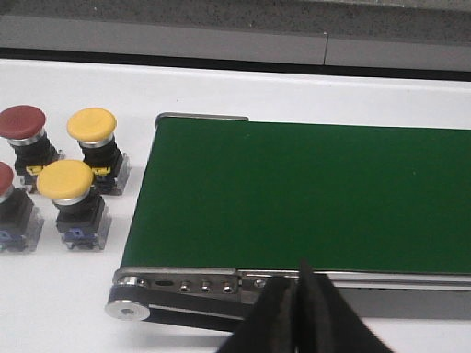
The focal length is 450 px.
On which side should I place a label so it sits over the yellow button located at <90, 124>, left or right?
left
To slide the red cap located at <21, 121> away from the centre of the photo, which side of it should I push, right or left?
right
